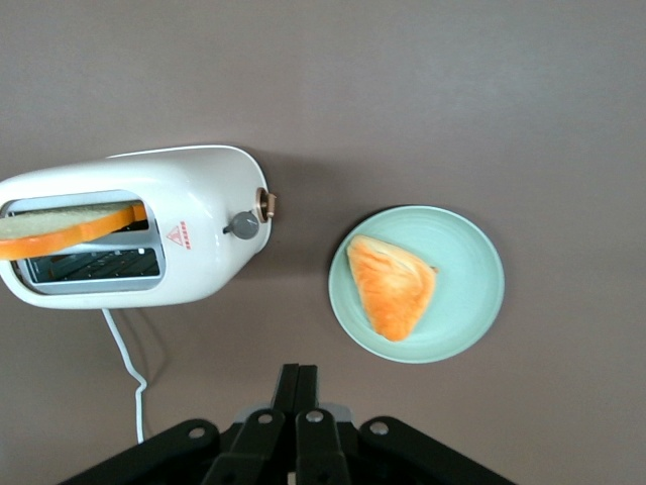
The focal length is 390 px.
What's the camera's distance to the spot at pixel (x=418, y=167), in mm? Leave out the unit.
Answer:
431
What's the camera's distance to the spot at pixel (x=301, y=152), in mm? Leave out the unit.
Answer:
443
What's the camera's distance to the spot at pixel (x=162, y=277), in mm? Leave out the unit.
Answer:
335
